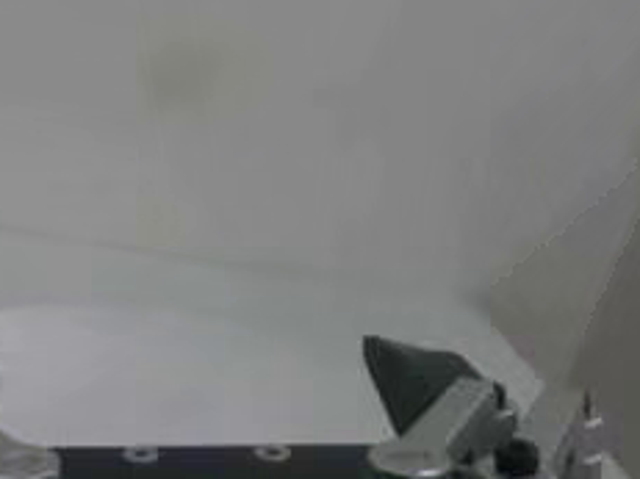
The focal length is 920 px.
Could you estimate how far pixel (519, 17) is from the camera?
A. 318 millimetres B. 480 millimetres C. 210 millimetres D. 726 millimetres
D
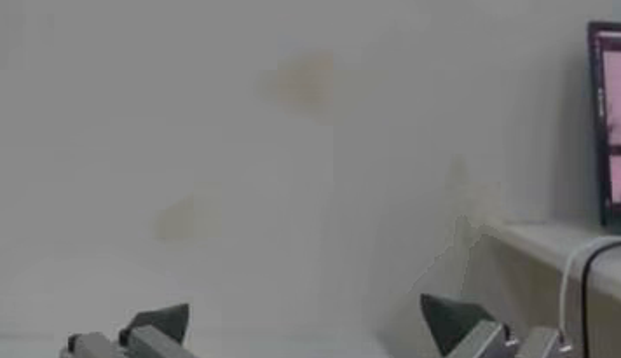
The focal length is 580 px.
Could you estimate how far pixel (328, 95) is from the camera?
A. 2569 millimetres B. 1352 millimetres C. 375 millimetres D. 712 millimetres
D
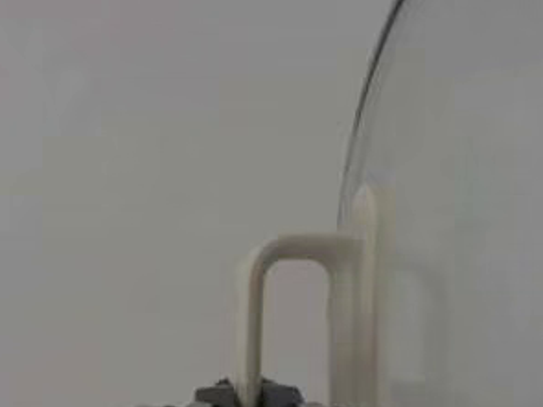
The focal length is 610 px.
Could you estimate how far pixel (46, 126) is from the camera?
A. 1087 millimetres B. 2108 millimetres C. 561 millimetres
C
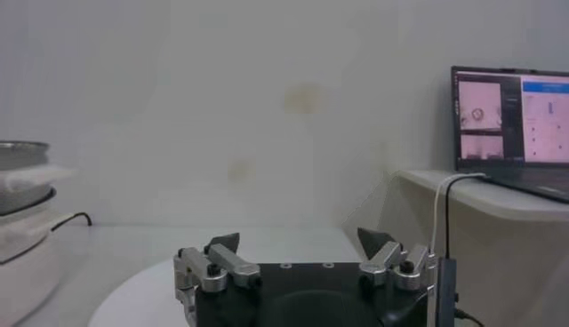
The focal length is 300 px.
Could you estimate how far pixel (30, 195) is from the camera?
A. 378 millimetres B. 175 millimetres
A
